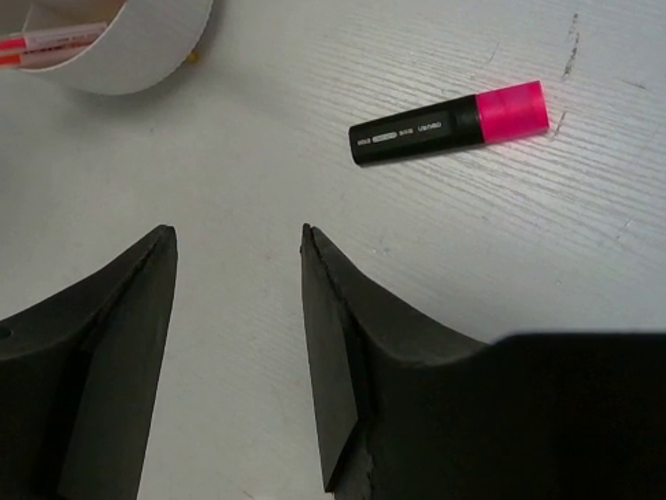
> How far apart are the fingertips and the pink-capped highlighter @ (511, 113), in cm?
19.3 centimetres
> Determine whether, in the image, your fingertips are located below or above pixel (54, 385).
above
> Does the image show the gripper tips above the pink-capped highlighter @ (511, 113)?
no
